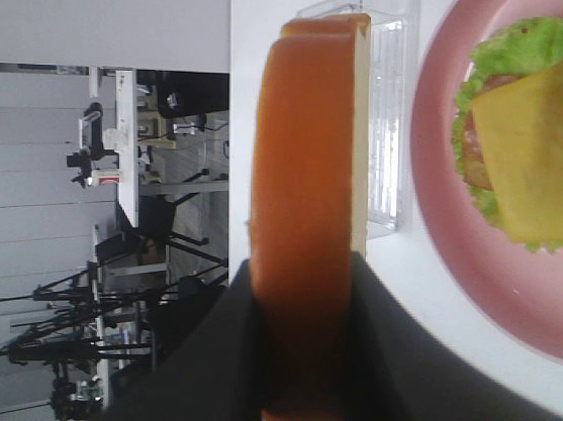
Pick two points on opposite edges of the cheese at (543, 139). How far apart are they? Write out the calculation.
Real size ≈ 8.3 cm
Edges: (543, 71), (543, 240)
Size in the image = 240 - 71 = 169 px
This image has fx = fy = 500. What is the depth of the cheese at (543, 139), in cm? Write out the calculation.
Distance = focal length · real size / size in the image = 500 · 8.3 / 169 = 24.6 cm
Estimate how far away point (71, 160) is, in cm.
274.0
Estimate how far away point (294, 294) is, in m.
0.087
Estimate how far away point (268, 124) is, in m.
0.088
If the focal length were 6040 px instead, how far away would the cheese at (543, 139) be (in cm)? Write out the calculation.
Distance = focal length · real size / size in the image = 6040 · 8.3 / 169 = 296.6 cm
